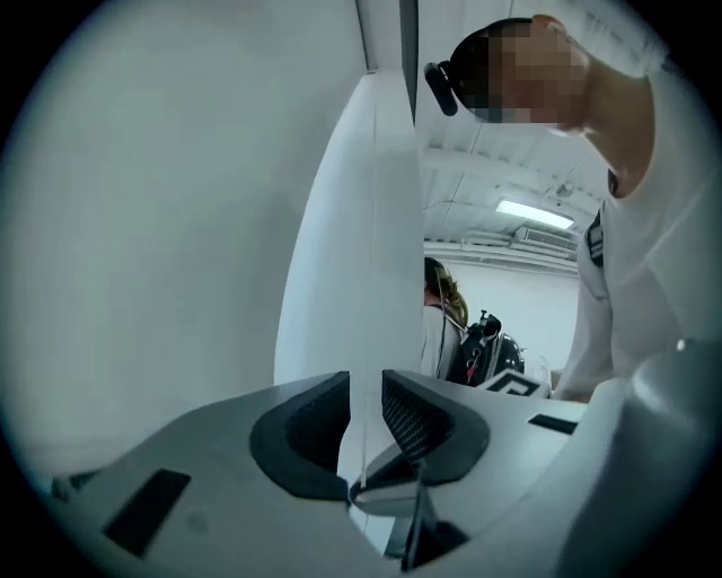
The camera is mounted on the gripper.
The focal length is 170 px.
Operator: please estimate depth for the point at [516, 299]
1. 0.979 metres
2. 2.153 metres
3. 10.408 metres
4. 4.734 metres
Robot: 2. 2.153 metres
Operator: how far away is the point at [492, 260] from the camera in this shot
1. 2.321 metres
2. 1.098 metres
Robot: 1. 2.321 metres
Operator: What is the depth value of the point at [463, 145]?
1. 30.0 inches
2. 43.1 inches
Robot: 2. 43.1 inches
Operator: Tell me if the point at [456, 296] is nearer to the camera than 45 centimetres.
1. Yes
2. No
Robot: 2. No
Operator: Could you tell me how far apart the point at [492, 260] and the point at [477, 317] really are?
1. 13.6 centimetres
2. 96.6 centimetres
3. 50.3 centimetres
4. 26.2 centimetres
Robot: 2. 96.6 centimetres
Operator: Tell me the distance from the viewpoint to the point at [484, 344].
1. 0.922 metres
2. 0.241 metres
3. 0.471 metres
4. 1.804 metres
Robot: 3. 0.471 metres
